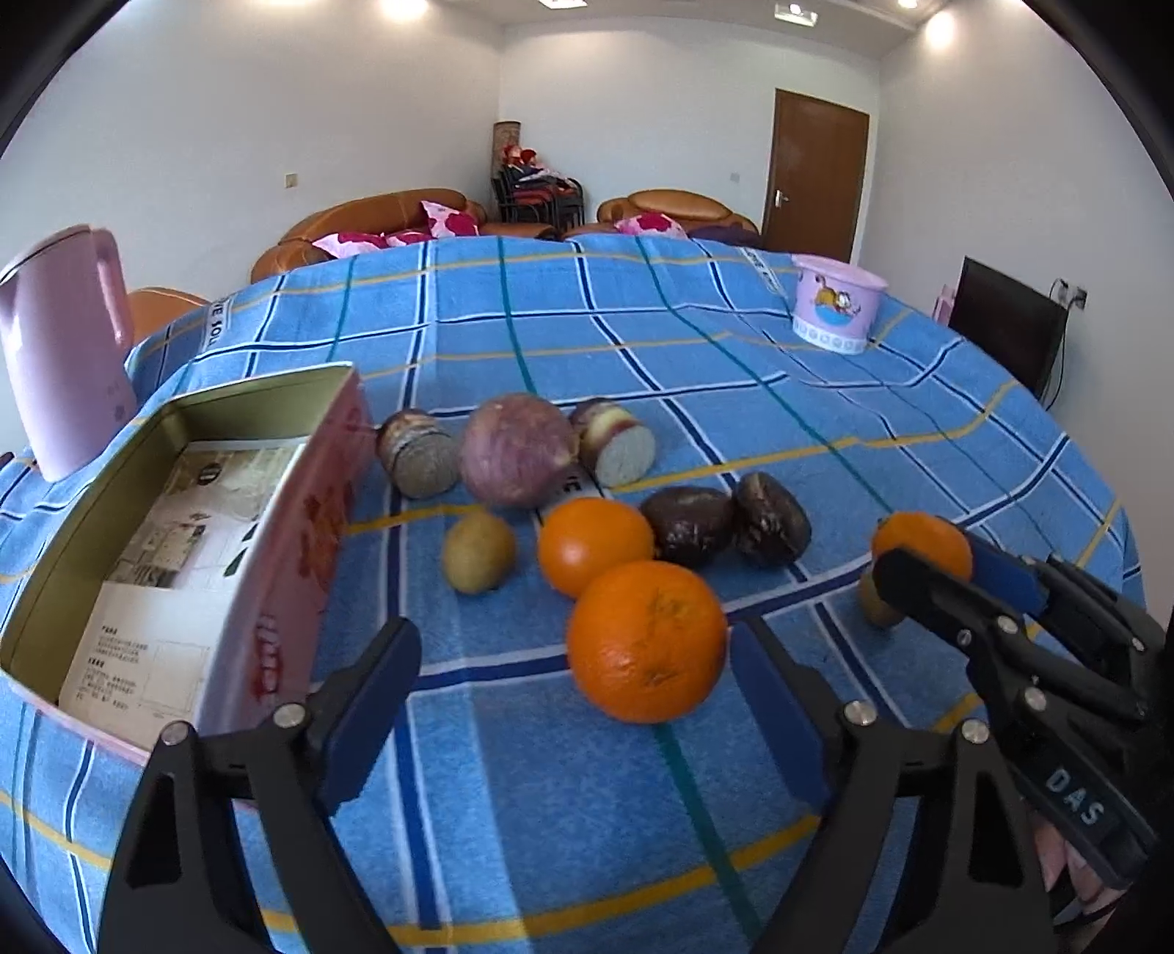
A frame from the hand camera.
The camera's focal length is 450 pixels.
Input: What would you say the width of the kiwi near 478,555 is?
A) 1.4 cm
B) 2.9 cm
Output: B
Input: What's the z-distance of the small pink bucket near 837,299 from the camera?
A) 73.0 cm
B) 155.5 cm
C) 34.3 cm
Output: C
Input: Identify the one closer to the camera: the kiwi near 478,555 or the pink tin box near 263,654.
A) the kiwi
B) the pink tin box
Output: B
